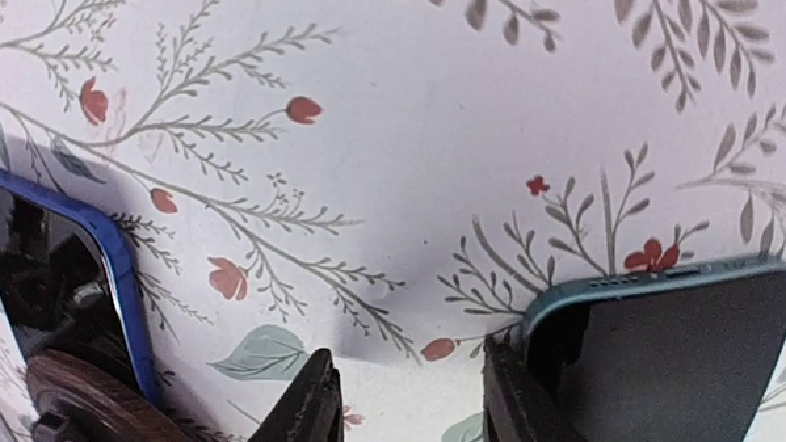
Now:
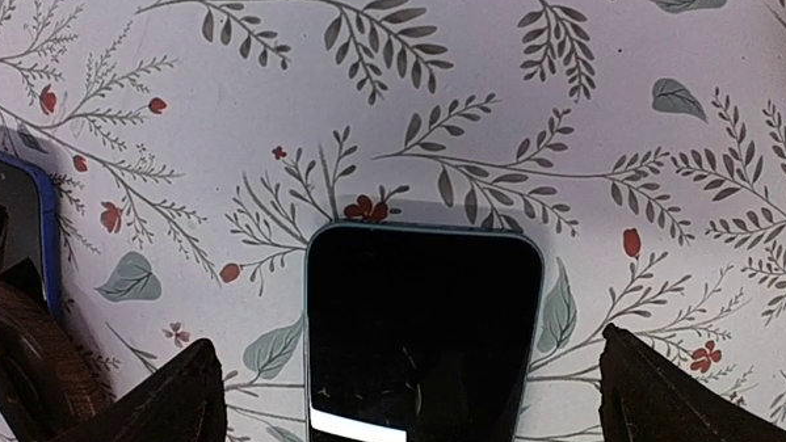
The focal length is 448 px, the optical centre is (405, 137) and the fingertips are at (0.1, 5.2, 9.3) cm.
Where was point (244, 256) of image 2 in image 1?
[465, 329]
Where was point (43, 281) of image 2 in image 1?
[129, 356]
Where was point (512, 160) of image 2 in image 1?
out of view
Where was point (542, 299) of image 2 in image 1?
out of view
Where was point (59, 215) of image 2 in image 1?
[138, 271]
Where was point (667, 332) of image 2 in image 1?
out of view
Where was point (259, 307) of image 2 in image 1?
[479, 386]
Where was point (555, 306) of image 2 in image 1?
out of view
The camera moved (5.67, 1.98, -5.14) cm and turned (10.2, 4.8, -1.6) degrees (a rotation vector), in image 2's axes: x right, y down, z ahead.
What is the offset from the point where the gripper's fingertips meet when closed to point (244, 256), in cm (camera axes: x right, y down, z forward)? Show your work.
In image 1: (465, 329)
Lens distortion: too large to triangulate
Estimated depth ≈ 13.5 cm
Right of the camera ≈ -5.2 cm
Down from the camera ≈ 3.8 cm
Offset = (right, down, depth) − fingertips = (-5.2, 3.8, 13.5) − (0.1, 5.2, 9.3) = (-5.3, -1.4, 4.2) cm
If I closed now, would that point be between the fingertips? no
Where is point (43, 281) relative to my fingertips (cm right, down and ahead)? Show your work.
In image 1: (129, 356)
Lens distortion: large, but it has little effect on this depth
With the camera's turn undone = (129, 356) rotated by (-10.2, -4.8, 1.6) degrees = (28, 474)
Shift in y = 474 − 281 = 193 px
Pixels from centre = 474 − 137 = 337 px
Depth = (focal length × move down − pixels from centre × move ahead) / shift = (448 × 1.98 − 337 × (-5.14)) / 193 = (887.04 − (-1732.18)) / 193 = 2619.22 / 193 = 13.6 cm
Right of the camera ≈ -14.9 cm
Down from the camera ≈ 5.9 cm
Offset = (right, down, depth) − fingertips = (-14.9, 5.9, 13.6) − (0.1, 5.2, 9.3) = (-15.0, 0.7, 4.3) cm
If I closed now, would that point be between the fingertips? no
